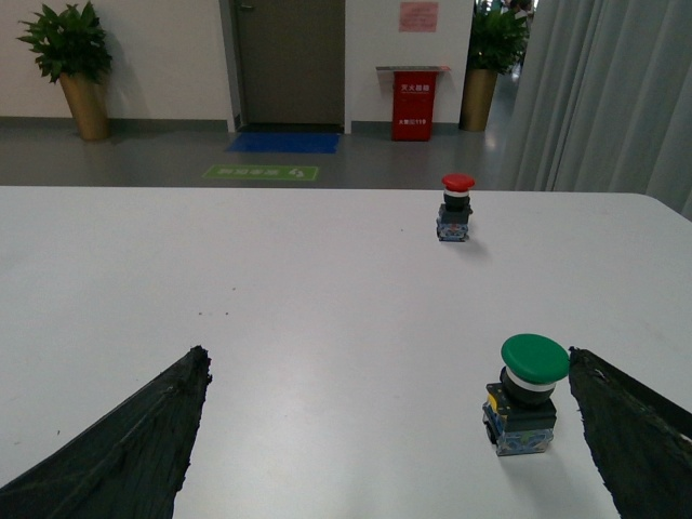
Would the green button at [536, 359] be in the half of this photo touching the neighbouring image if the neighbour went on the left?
no
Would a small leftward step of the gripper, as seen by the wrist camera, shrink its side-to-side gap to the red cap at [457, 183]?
no
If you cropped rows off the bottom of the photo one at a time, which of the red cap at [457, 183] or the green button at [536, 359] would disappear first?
the green button
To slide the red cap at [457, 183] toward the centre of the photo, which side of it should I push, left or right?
right
